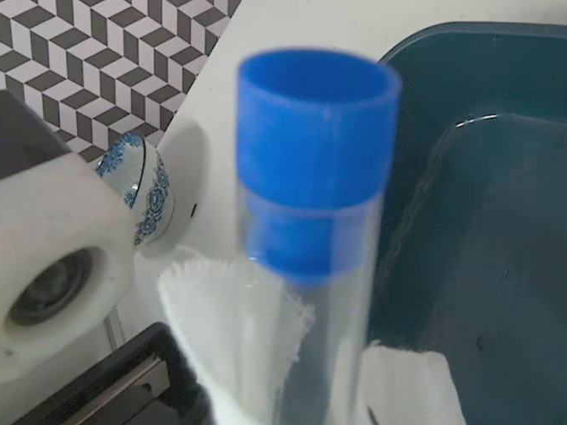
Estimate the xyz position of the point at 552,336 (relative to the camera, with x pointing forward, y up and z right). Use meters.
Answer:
(0.260, -0.047, 0.113)

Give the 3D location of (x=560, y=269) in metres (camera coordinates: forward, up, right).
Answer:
(0.266, -0.021, 0.121)

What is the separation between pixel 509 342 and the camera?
0.272 metres

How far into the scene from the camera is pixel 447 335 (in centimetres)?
29.3

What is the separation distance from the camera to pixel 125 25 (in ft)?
1.880

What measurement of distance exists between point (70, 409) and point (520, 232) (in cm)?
21.6

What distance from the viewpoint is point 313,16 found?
1.542 feet

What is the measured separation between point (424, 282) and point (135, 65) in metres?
0.415

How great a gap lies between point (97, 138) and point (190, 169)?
6.28 inches

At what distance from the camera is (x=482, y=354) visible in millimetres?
279

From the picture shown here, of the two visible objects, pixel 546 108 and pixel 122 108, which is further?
pixel 122 108

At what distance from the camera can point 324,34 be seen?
0.448 metres

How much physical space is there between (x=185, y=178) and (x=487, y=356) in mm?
323

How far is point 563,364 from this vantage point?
0.254m

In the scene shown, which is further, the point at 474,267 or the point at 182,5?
the point at 182,5

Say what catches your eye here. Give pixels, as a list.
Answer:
- blue-capped clear test tube (315, 344)

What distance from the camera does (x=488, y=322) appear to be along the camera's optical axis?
28.1 centimetres

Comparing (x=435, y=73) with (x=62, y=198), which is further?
(x=435, y=73)
